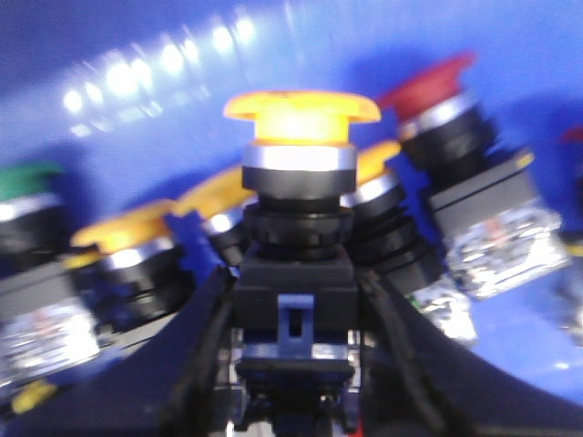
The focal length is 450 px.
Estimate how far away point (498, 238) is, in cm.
14.9
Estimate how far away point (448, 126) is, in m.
0.148
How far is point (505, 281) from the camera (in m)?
0.151
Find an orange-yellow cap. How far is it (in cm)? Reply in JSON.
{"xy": [290, 117], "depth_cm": 11.0}
